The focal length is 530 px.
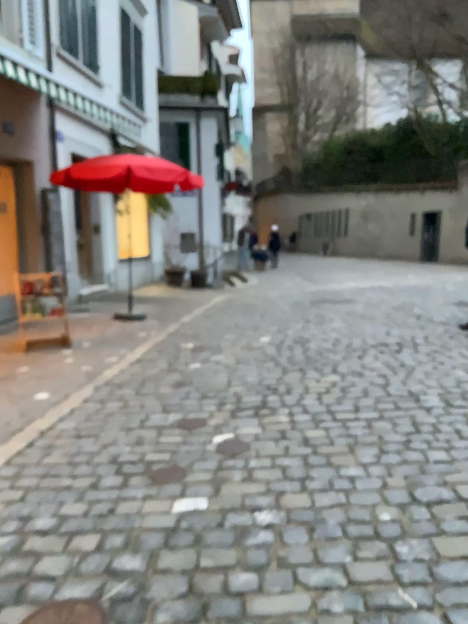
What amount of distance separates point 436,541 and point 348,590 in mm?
460

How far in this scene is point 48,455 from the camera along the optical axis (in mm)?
2996

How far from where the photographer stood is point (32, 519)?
235 cm

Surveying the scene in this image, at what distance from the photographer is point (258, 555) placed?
6.59ft

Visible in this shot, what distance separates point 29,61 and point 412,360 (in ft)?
14.0

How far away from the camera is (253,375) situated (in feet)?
14.5

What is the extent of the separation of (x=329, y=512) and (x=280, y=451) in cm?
69

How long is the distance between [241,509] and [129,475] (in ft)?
2.27

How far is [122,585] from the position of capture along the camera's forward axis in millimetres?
1893

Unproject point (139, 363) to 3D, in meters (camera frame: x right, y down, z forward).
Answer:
(-0.86, 0.53, 4.84)

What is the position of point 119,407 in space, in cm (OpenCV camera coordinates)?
(-81, 72, 375)

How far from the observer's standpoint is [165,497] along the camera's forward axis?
8.18 feet

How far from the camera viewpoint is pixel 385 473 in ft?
8.57

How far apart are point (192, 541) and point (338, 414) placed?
5.19 ft

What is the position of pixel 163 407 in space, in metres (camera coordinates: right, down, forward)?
(-0.49, 0.72, 3.74)

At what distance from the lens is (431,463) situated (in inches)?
106

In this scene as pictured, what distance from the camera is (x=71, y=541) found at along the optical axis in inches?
85.6
